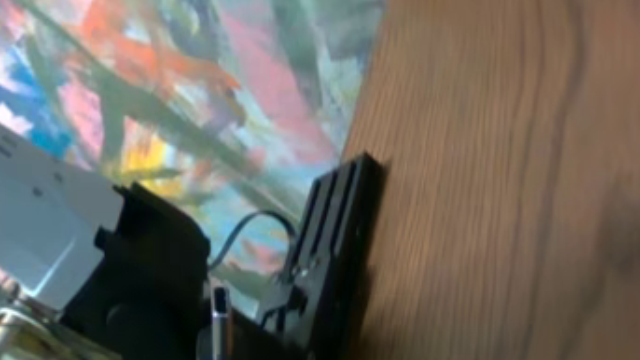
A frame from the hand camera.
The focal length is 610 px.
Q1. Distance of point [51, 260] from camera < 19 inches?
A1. yep

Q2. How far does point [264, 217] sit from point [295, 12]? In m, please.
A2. Just about 0.460 metres.

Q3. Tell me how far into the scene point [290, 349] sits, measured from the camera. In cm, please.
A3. About 37.2 centimetres.

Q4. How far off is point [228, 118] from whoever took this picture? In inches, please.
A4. 40.6 inches or so.

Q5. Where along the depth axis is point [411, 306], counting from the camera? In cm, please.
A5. 37.0 centimetres, roughly.

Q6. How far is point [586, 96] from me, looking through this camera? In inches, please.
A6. Around 15.0 inches.

